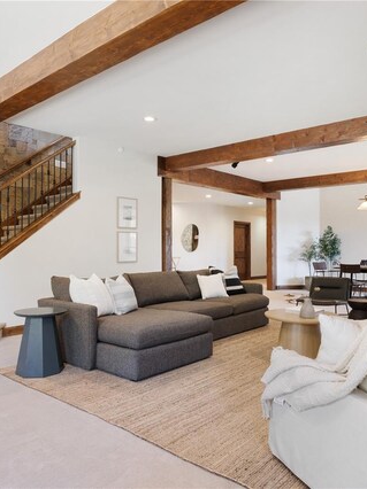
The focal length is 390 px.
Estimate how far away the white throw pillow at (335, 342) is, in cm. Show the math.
Opposite edges: (334, 315), (334, 365)
Actual size ≈ 23.9 cm
Apparent size = 365 - 315 = 50 px
Distance from the camera = focal length × actual size / apparent size = 390 × 23.9 / 50 = 186.4 cm
